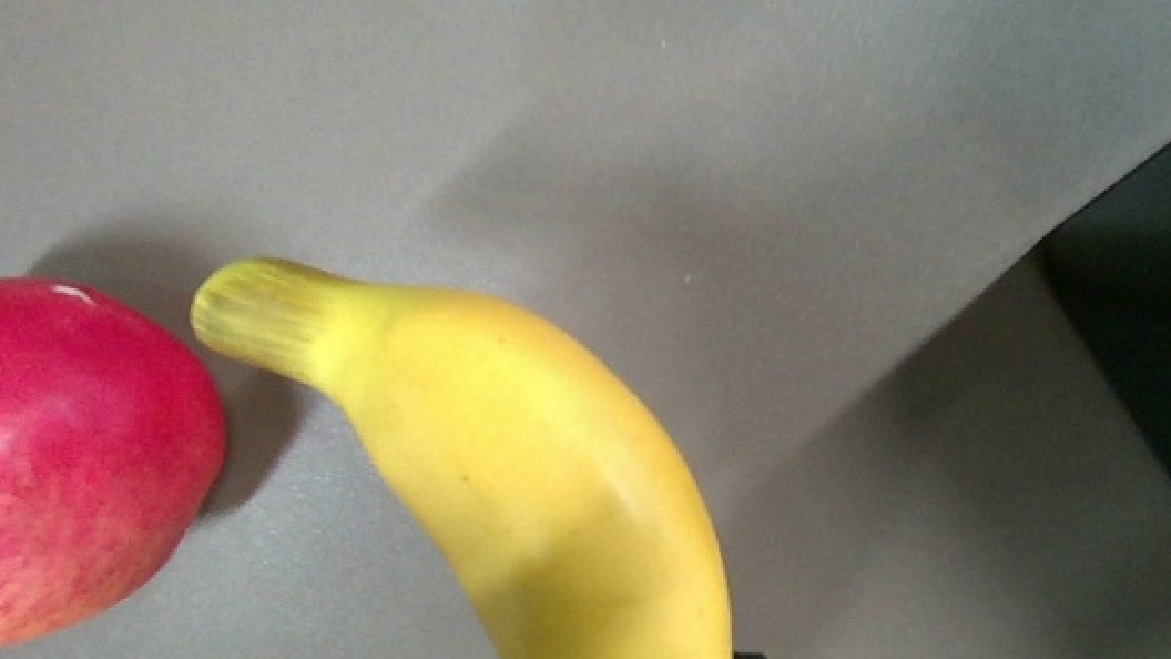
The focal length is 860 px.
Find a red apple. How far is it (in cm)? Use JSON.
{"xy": [98, 416], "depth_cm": 17.0}
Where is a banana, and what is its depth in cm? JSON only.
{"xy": [557, 495], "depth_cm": 12.0}
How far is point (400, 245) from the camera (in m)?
0.214
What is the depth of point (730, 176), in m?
0.216
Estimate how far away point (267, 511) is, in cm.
23.0
